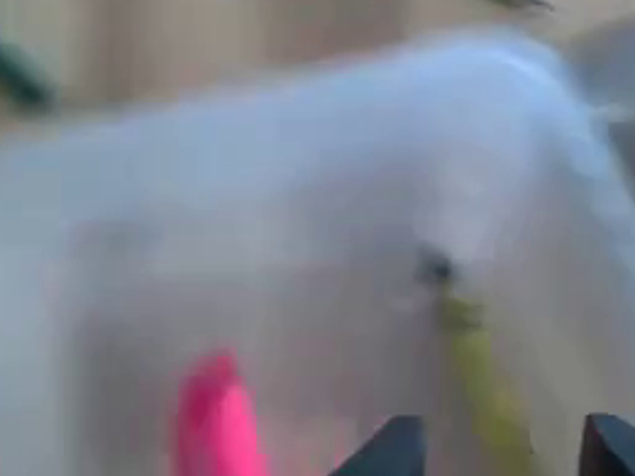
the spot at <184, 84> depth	8.7 inches
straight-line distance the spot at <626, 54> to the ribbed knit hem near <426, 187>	ribbed knit hem not visible
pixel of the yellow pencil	<492, 435>
